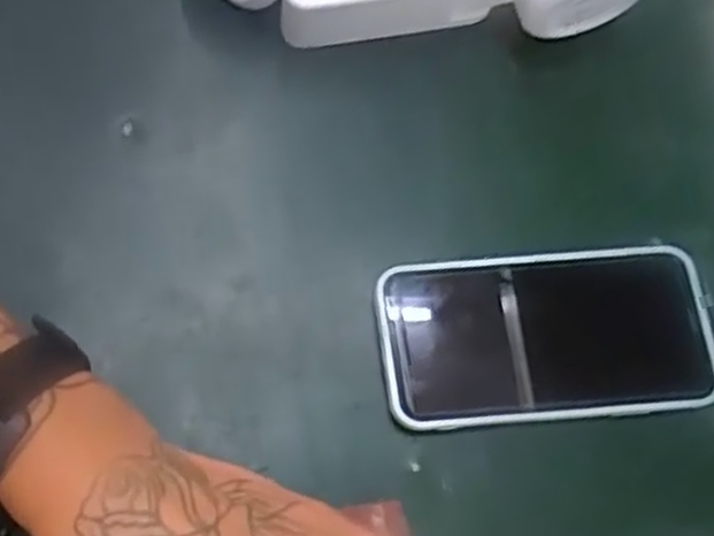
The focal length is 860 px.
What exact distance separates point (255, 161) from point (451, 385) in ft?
0.443

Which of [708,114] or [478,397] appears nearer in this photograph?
[478,397]

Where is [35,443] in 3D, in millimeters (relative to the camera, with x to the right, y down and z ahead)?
(-107, 59, 270)

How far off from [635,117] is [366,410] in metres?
0.189

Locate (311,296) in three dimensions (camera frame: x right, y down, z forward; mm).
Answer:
(-22, 13, 386)

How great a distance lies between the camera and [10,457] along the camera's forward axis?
0.267 meters

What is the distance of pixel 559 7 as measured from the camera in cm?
42.0

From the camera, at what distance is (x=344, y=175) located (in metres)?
0.404

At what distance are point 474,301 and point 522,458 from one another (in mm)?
71

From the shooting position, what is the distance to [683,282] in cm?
41.6

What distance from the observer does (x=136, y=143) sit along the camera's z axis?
0.393 meters

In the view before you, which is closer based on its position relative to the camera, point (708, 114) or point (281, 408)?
point (281, 408)

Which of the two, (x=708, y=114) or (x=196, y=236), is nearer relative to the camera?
(x=196, y=236)

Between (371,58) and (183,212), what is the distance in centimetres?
12.1

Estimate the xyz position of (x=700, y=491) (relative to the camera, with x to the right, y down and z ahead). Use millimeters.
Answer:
(141, 95, 388)

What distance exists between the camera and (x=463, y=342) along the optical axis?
1.283ft

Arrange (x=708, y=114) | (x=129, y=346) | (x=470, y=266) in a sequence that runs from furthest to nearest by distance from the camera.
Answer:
1. (x=708, y=114)
2. (x=470, y=266)
3. (x=129, y=346)

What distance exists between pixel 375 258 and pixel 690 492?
164 mm

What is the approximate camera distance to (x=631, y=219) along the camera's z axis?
41.7 centimetres

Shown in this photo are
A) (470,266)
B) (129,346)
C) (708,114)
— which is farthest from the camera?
(708,114)

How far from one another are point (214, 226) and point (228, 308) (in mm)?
40

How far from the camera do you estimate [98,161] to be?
386 millimetres

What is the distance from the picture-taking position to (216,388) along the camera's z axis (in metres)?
0.367
